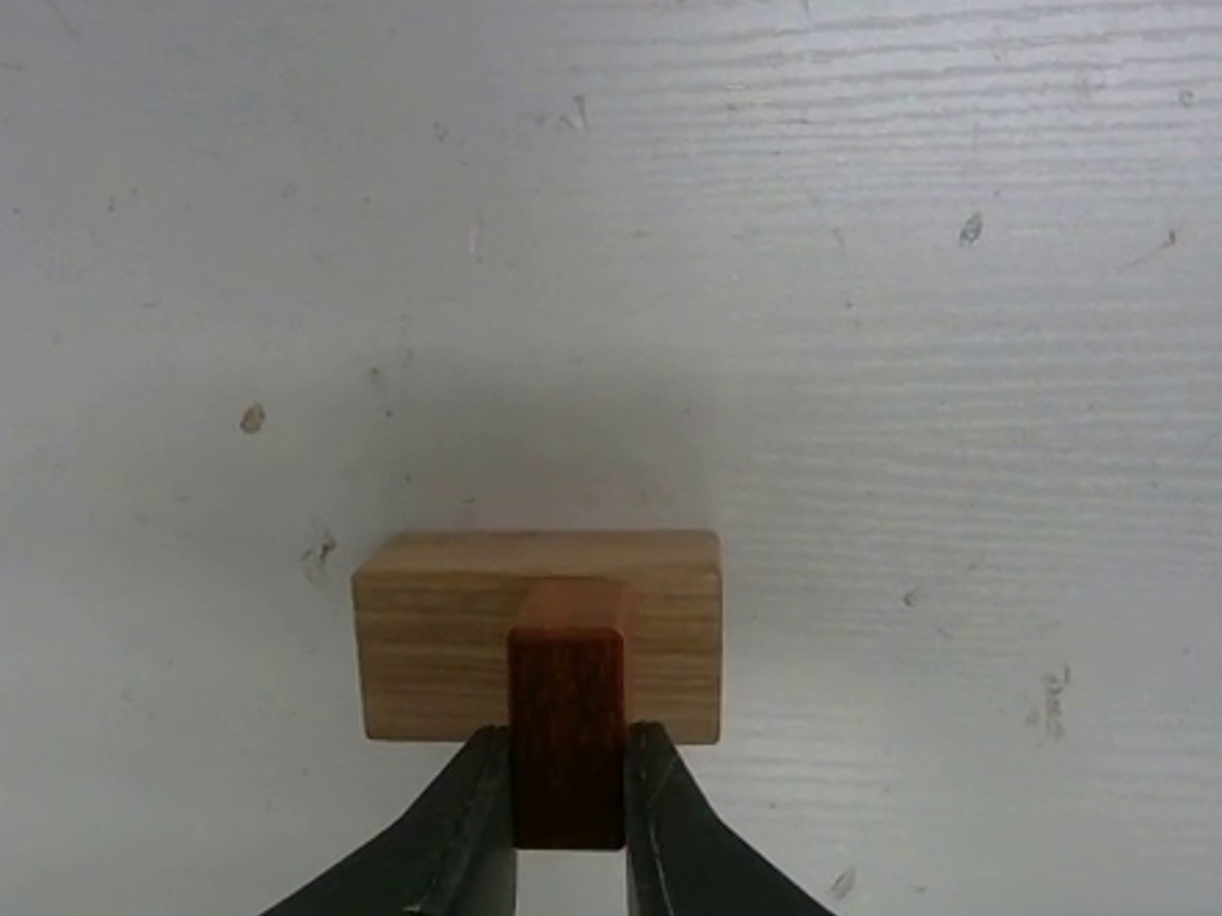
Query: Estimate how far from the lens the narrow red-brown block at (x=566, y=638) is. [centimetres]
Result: 13.4 cm.
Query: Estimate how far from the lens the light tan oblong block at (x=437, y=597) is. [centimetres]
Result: 17.5 cm.
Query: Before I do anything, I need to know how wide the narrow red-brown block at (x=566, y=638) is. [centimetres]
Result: 1.4 cm.
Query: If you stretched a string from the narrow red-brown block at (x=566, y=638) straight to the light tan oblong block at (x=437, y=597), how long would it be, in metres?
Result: 0.046 m.
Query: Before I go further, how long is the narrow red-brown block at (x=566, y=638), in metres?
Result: 0.038 m.
